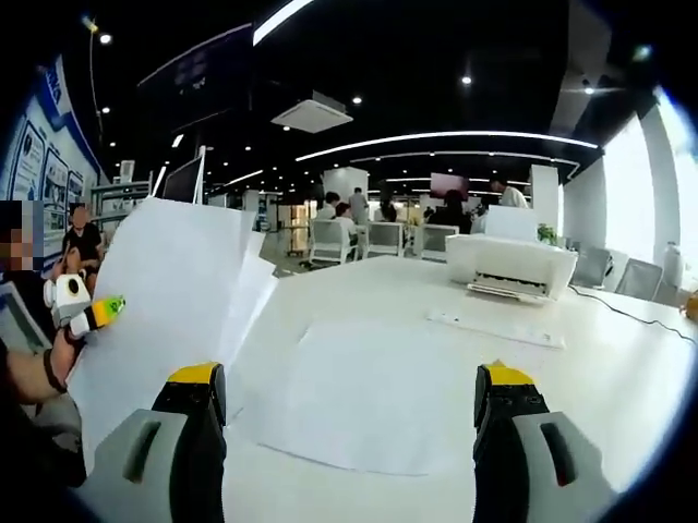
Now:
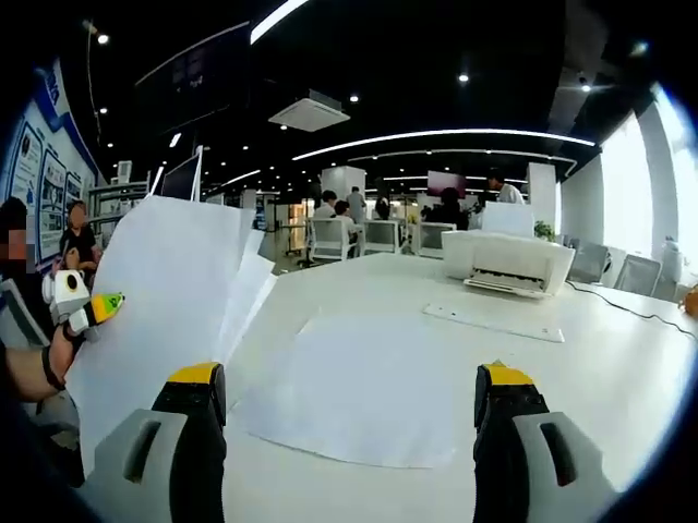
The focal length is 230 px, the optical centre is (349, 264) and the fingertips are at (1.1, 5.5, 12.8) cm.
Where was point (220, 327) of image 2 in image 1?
[222, 331]
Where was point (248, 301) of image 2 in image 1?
[249, 304]
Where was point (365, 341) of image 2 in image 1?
[369, 347]
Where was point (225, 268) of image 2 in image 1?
[226, 271]
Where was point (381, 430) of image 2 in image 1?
[383, 437]
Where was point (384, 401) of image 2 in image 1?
[386, 408]
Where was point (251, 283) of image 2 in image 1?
[252, 286]
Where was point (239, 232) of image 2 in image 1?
[240, 235]
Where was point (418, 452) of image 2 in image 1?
[419, 459]
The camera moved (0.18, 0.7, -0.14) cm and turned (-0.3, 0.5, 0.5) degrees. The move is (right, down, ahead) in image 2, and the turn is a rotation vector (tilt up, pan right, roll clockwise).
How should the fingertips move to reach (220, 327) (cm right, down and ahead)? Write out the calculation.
Match in image 1: (222, 331)
Lens distortion: too large to triangulate
Estimated depth ≈ 16.9 cm
Right of the camera ≈ -11.0 cm
Down from the camera ≈ 5.4 cm
Offset = (right, down, depth) − fingertips = (-11.0, 5.4, 16.9) − (1.1, 5.5, 12.8) = (-12.1, -0.1, 4.1) cm
Between the fingers? no
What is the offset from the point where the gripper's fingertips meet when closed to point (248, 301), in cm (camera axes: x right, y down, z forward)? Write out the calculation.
Match in image 1: (249, 304)
Lens distortion: small
Without the rotation = (249, 304) rotated by (0.3, -0.5, -0.5) degrees = (247, 304)
Shift in y = 304 − 301 = 3 px, too small to triangulate
Estimated depth ≈ 18.7 cm
Right of the camera ≈ -8.9 cm
Down from the camera ≈ 3.2 cm
Offset = (right, down, depth) − fingertips = (-8.9, 3.2, 18.7) − (1.1, 5.5, 12.8) = (-10.0, -2.3, 5.9) cm
Between the fingers? no
